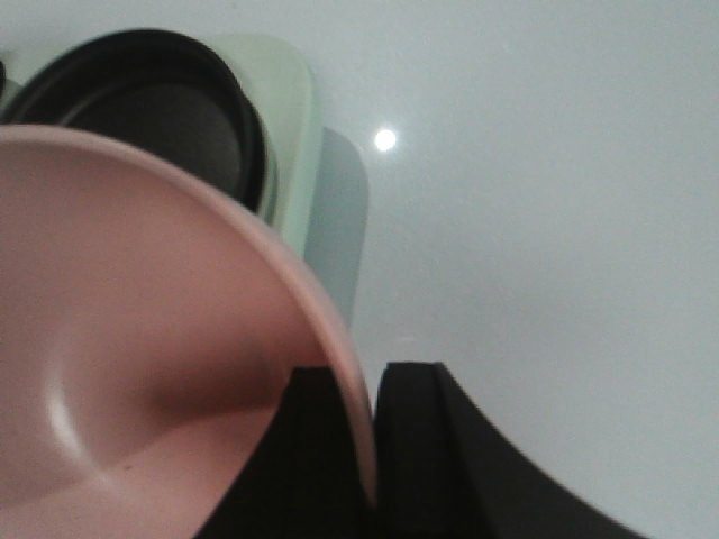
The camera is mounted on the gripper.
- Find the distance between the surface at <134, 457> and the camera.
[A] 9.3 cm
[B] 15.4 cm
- B
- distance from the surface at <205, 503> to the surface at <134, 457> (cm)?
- 2.4 cm
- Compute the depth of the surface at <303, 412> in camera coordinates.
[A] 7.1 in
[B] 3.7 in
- B
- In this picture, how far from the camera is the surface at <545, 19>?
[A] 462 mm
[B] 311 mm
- B
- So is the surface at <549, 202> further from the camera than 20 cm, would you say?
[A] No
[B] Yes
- B
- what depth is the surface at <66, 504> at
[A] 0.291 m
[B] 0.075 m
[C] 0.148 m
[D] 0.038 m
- C
